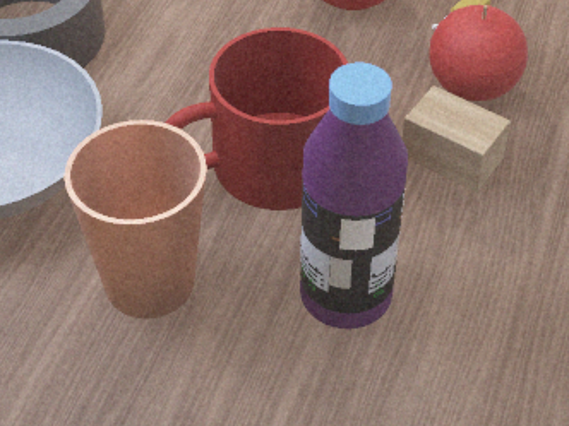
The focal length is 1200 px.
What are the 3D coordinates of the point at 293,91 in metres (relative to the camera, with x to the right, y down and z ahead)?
(0.006, -0.079, 0.771)

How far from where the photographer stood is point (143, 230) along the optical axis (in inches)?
24.01

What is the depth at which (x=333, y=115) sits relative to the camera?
583 millimetres

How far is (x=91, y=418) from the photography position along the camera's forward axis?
645mm

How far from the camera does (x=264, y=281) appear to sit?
70.3 centimetres

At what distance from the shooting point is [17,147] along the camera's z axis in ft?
2.51

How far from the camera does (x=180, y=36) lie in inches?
33.15

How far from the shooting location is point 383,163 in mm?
589

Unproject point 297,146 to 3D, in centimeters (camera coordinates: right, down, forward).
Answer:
(0.8, -3.9, 69.6)

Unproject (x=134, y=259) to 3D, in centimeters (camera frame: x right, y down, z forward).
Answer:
(-7.8, 2.4, 63.2)

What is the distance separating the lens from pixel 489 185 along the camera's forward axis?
75.2 cm

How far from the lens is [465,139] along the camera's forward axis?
28.72 inches
